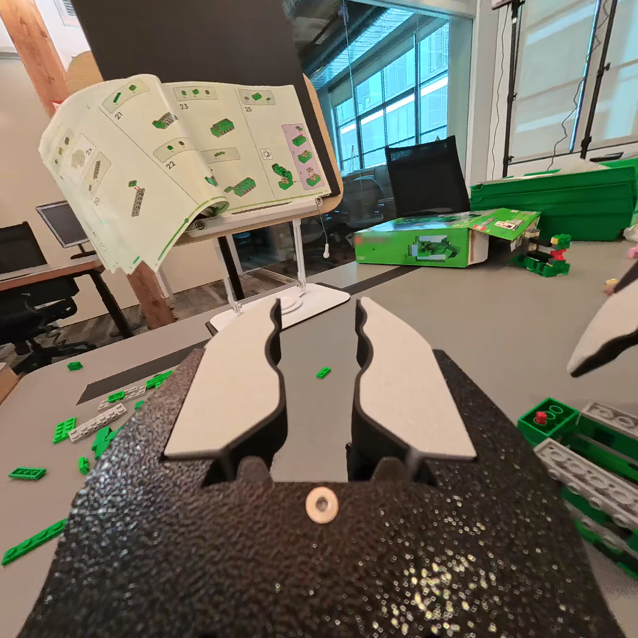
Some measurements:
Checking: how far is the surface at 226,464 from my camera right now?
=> 63 millimeters
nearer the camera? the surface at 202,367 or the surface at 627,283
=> the surface at 202,367
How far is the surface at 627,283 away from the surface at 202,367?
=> 229 millimeters
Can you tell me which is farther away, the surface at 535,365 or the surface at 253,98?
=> the surface at 253,98
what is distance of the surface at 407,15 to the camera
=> 3401 millimeters
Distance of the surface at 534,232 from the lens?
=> 450 millimeters
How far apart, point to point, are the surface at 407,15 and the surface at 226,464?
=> 5252 millimeters
